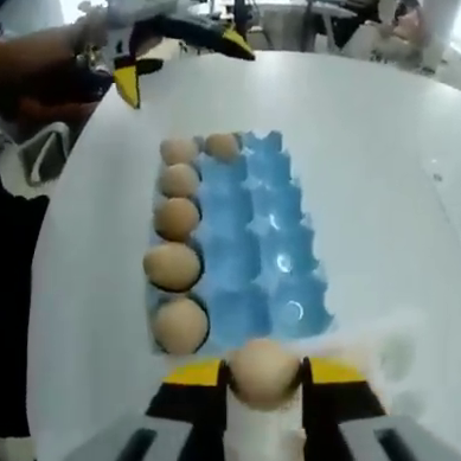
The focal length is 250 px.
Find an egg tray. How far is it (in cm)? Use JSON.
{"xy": [260, 287], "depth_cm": 19.0}
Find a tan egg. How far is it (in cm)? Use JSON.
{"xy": [263, 367], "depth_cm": 10.3}
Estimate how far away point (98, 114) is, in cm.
37.0
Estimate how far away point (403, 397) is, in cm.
15.3
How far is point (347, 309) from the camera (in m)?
0.21
